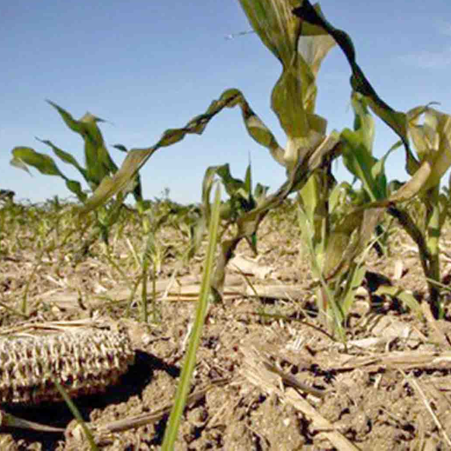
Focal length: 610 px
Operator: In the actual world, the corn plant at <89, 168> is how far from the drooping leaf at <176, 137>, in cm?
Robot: 49.1 centimetres
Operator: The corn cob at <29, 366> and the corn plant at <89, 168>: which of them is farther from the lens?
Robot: the corn plant
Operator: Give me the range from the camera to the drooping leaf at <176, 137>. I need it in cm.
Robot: 60.6 centimetres
